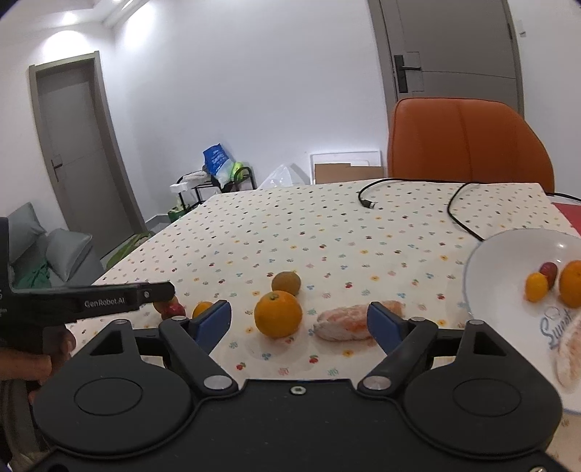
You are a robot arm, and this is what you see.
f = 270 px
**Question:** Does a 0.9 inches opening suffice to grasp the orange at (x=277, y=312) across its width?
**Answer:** no

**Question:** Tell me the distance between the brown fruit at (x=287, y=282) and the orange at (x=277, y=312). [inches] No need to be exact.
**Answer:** roughly 2 inches

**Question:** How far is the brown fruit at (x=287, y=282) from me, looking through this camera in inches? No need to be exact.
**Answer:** roughly 10 inches

